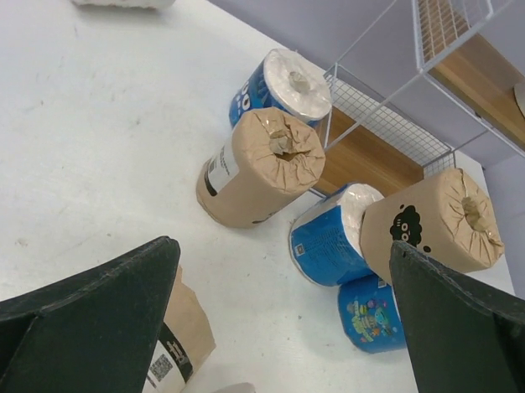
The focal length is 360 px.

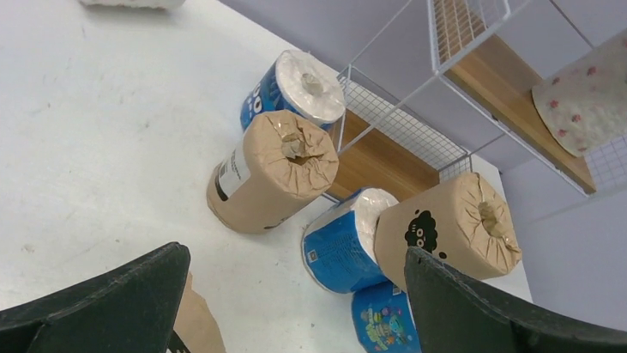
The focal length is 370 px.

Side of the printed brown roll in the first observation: right.
